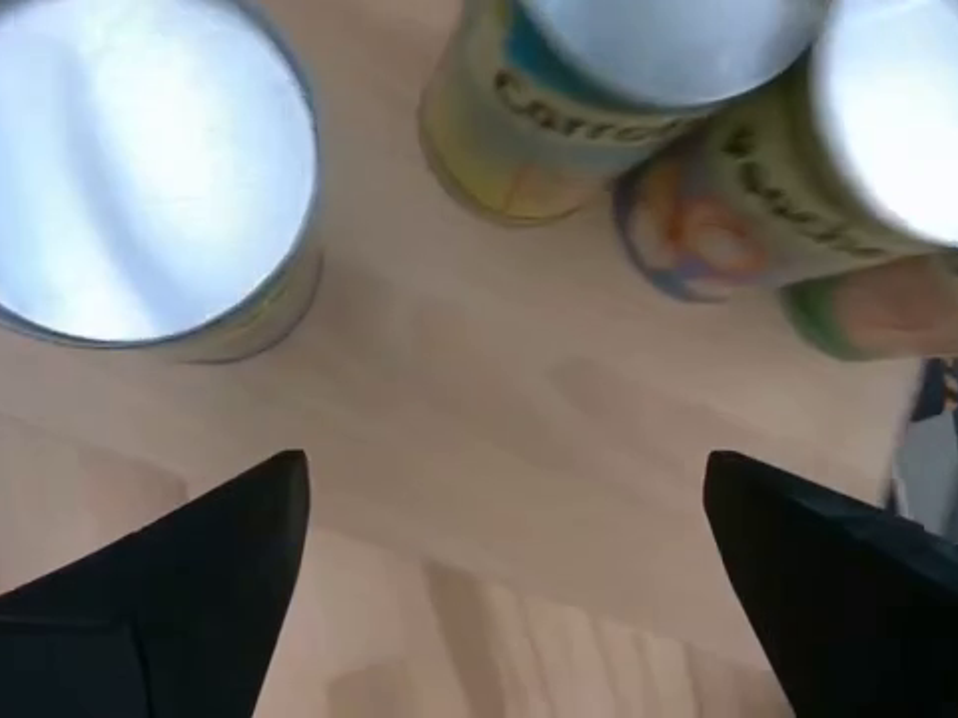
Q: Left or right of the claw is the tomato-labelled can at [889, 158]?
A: right
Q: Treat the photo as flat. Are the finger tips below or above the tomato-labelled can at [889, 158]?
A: below
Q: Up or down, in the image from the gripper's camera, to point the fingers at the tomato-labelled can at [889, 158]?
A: up
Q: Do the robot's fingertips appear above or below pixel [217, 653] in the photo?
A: above
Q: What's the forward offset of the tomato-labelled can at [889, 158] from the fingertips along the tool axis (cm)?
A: about 5.3 cm
